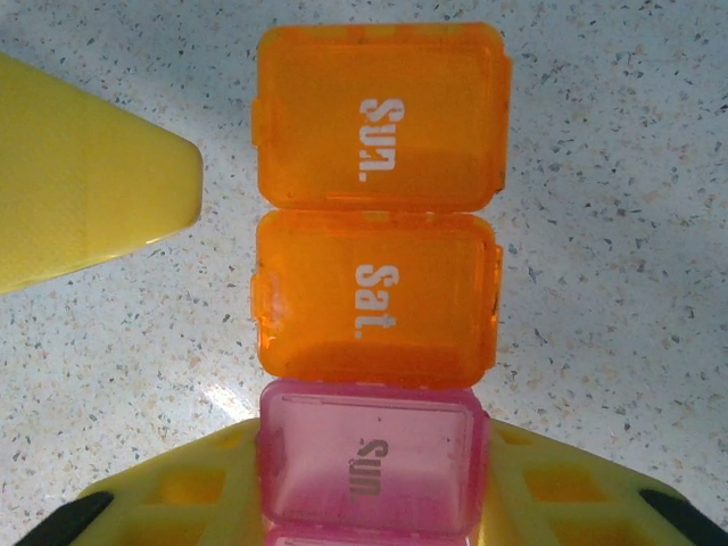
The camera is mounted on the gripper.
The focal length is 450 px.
Depth estimate for pixel <250, 399>, please.
[A] 30.5 centimeters [B] 18.9 centimeters
[B] 18.9 centimeters
What depth does the camera see pixel <348, 222> at?
[A] 13.7 centimeters [B] 7.1 centimeters [C] 26.6 centimeters
[B] 7.1 centimeters
What is the distance between the camera and pixel <271, 360>?
[A] 7.5 centimeters [B] 3.9 centimeters
[A] 7.5 centimeters
Which is farther out, pixel <46, 387> or pixel <342, 356>?
[A] pixel <46, 387> [B] pixel <342, 356>
[A] pixel <46, 387>
Please tell me the depth of pixel <660, 280> as seen from the camera.
[A] 15.8 centimeters [B] 10.5 centimeters
[A] 15.8 centimeters
I'd like the distance from the camera to pixel <530, 436>.
[A] 4.1 centimeters [B] 8.1 centimeters
[B] 8.1 centimeters
